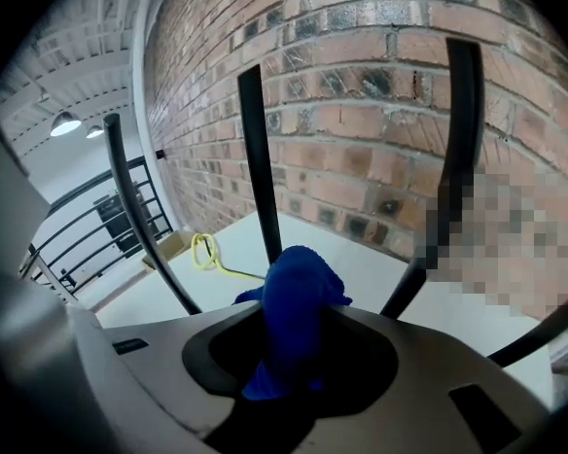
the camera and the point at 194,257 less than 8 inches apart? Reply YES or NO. NO
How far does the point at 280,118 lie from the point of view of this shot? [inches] 10.0
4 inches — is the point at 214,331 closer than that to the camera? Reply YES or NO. YES
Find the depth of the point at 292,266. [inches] 3.7
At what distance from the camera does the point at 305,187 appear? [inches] 11.7
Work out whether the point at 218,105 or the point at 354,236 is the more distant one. point at 218,105
